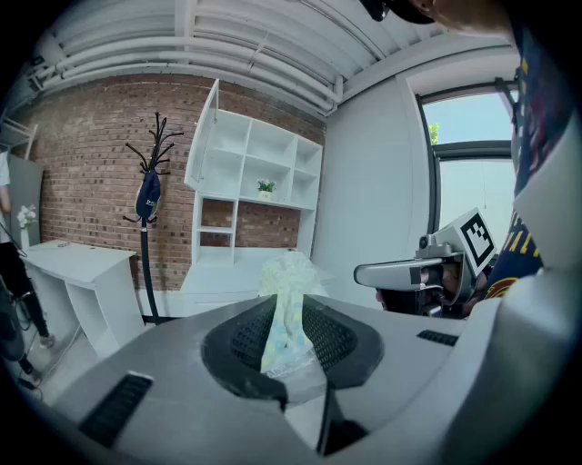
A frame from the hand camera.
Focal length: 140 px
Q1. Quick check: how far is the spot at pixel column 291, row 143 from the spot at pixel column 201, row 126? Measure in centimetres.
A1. 82.5 cm

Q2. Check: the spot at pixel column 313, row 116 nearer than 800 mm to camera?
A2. No

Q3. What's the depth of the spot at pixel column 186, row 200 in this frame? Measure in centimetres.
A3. 101.3 cm

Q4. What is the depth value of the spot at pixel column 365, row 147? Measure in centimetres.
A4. 115.4 cm

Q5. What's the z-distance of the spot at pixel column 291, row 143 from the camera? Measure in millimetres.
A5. 1158 mm

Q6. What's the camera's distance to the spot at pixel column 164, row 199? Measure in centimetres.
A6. 91.1 cm

